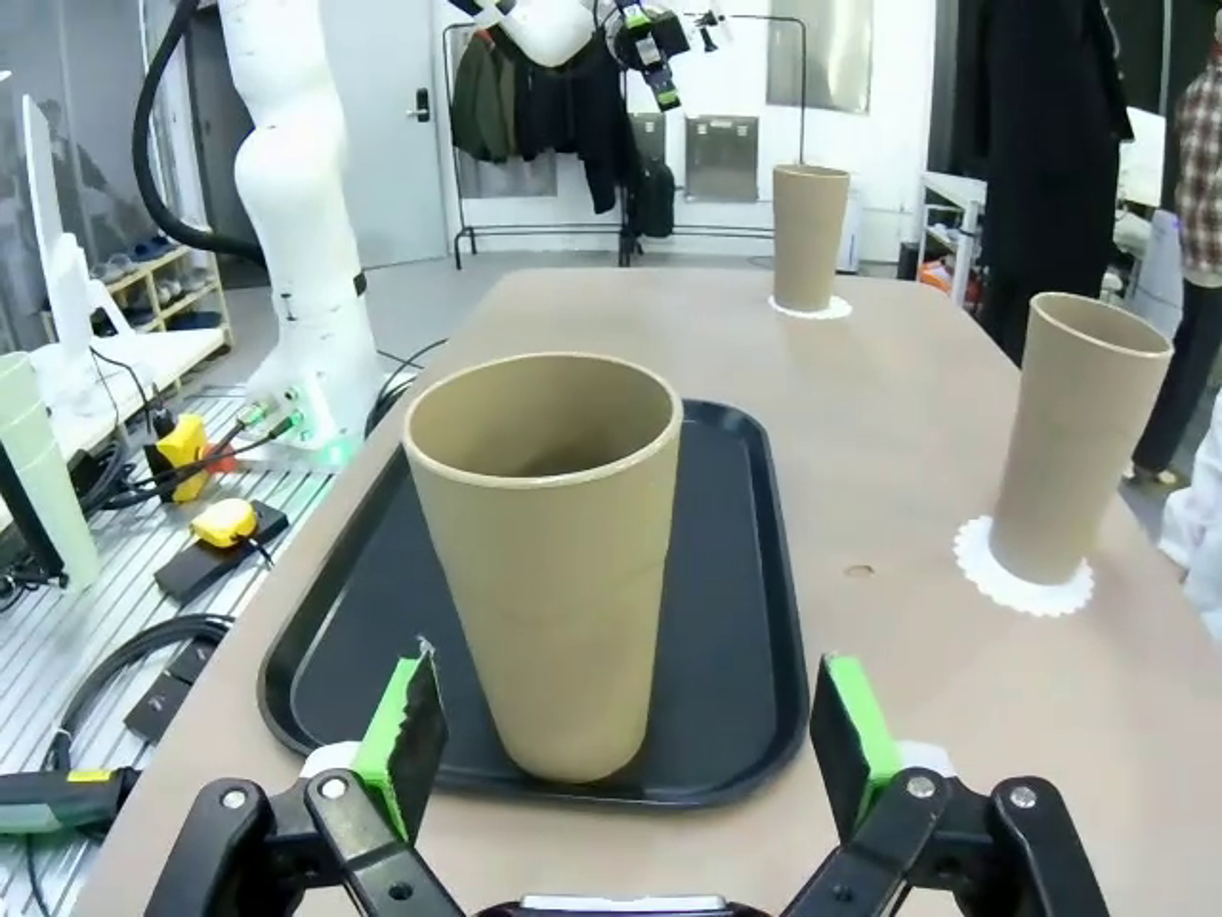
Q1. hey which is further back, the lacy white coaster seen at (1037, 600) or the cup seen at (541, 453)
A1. the lacy white coaster

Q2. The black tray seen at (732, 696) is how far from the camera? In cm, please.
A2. 30.8 cm

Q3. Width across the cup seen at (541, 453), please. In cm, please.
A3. 7.3 cm

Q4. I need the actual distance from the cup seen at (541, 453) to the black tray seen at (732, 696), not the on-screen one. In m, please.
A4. 0.145 m

